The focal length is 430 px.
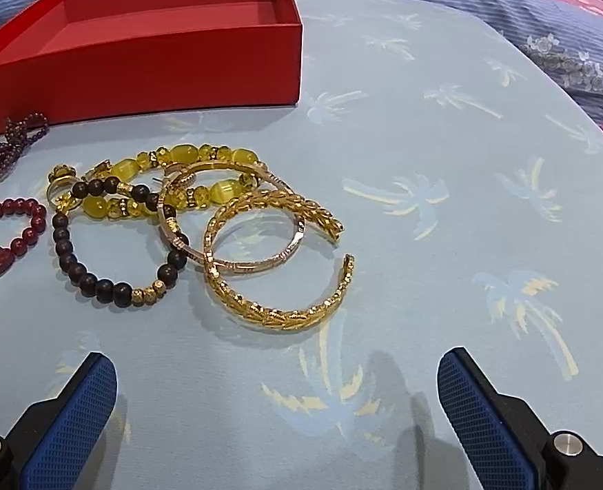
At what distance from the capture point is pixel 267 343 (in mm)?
142

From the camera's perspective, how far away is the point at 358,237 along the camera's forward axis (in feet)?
0.58

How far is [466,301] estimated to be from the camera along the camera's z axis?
0.16 m

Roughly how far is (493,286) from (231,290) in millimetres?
103

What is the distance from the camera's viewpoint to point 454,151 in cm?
22.1

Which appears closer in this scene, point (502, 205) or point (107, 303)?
point (107, 303)

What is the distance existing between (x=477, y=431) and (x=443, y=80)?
0.849 ft

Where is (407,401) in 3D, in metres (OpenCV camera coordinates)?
(0.035, 0.050, 0.129)

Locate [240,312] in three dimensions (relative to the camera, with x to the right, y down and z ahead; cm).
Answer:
(-2.1, 2.3, 14.5)

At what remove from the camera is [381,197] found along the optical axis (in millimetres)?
193

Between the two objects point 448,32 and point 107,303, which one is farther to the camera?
point 448,32

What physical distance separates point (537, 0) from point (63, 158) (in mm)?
621

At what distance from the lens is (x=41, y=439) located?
0.07m

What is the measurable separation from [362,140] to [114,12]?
13.22 inches

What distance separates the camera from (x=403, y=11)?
39.8 centimetres

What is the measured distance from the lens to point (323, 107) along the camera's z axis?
0.24 meters

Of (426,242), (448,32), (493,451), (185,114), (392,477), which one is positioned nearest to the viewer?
(493,451)

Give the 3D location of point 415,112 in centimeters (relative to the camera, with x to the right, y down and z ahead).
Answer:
(7.0, -8.0, 24.6)

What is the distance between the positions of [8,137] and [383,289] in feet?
0.74

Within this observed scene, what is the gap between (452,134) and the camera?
0.23 m

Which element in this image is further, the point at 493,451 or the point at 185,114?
the point at 185,114

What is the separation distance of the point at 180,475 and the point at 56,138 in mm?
205

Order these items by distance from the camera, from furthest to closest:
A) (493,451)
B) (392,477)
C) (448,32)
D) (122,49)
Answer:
(448,32), (122,49), (392,477), (493,451)
